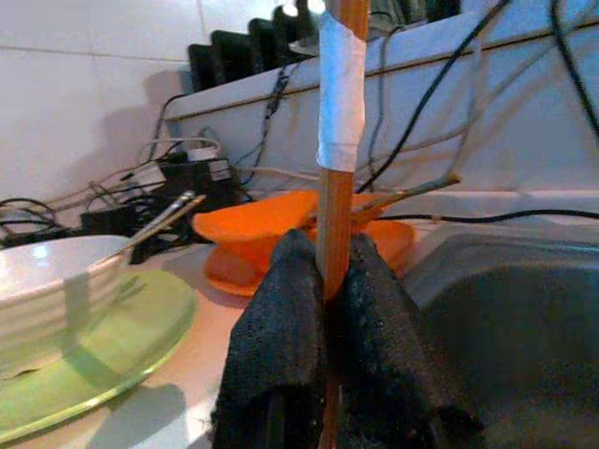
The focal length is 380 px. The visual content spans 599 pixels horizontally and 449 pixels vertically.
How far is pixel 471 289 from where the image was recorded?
1.033ft

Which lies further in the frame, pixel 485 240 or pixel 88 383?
pixel 485 240

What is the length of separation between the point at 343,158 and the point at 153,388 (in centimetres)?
20.9

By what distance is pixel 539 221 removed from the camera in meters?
0.396

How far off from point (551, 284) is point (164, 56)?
2.653 ft

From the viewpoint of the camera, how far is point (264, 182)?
659 mm

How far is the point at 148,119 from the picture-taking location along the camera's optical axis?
2.586 ft

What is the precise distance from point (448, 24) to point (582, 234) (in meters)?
0.254

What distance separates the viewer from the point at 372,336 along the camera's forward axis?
0.202 feet

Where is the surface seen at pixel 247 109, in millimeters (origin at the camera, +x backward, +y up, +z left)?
(-654, 191, 87)

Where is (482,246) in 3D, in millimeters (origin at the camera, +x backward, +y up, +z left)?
(-367, -26, -182)

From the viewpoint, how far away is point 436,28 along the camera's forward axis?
40.8cm

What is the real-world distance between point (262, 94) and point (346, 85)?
1.844ft

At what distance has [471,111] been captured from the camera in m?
0.407

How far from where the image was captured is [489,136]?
0.406 m

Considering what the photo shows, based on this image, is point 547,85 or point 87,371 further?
point 547,85

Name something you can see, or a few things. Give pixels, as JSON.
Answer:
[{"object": "orange shallow bowl", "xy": [280, 230]}]

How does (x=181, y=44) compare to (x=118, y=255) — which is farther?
(x=181, y=44)
